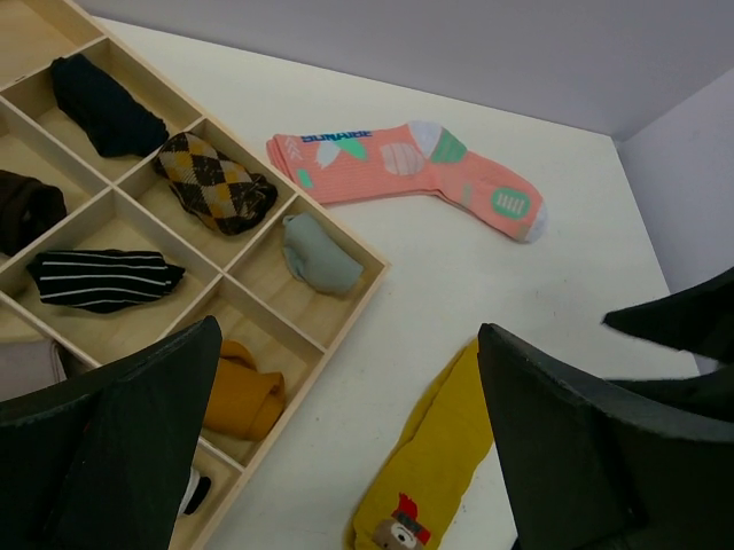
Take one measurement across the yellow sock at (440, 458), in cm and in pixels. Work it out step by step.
Physical size ≈ 8.2 cm
Edges: (400, 437), (474, 476)
Size in pixels = sqrt((474 - 400)^2 + (476 - 437)^2) = 84 px
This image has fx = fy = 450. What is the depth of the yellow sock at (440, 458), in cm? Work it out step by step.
Distance from the camera = focal length * physical size / size in pixels = 450 * 8.2 / 84 = 43.9 cm
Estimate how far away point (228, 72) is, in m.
0.49
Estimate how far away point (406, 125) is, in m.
0.56
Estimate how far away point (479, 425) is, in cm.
45.8
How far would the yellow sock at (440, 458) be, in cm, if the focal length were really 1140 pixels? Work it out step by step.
Distance from the camera = focal length * physical size / size in pixels = 1140 * 8.2 / 84 = 111.3 cm
